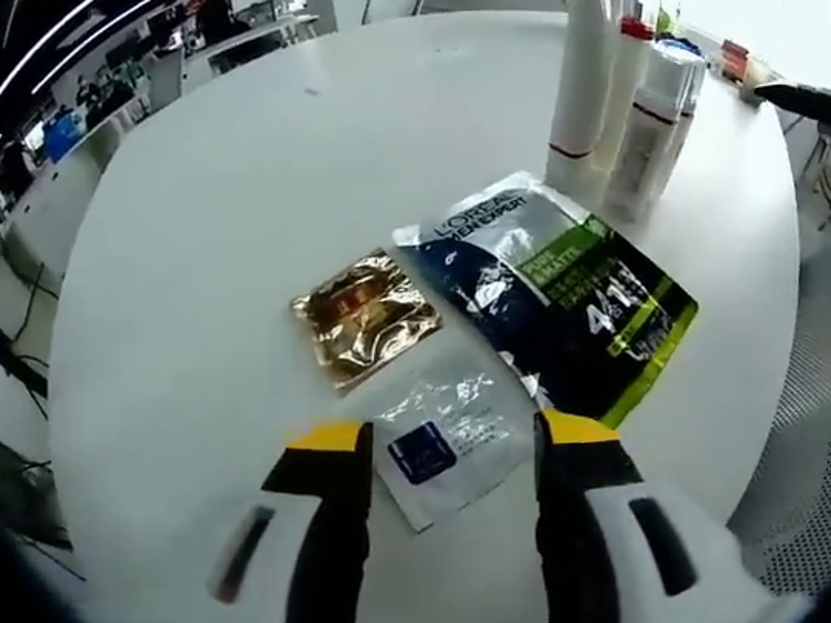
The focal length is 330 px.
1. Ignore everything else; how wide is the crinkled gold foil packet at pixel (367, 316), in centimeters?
About 6.3 centimeters.
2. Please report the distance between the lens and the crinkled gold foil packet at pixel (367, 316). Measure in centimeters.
About 16.4 centimeters.
